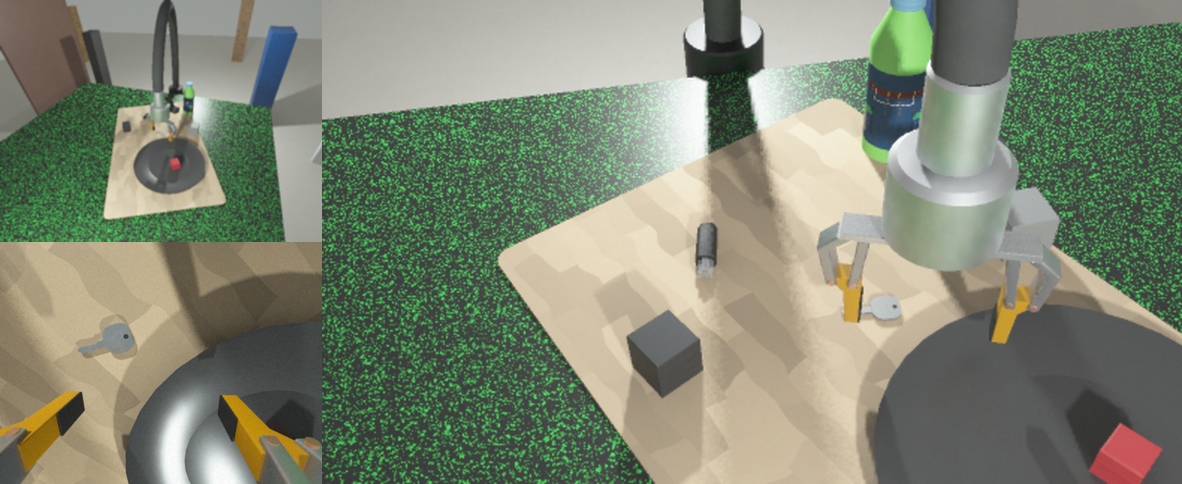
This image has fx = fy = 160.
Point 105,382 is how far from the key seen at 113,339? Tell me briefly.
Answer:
Somewhere around 4.0 centimeters.
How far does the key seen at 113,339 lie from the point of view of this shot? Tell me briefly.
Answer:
12.3 centimeters.
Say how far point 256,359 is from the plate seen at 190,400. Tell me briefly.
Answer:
5.9 centimeters or so.
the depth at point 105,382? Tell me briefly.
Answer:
It's 13.8 centimeters away.
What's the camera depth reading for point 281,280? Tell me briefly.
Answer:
Maybe 11.1 centimeters.
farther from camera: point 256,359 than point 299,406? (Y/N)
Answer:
N
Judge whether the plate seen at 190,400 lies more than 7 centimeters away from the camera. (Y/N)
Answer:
Y
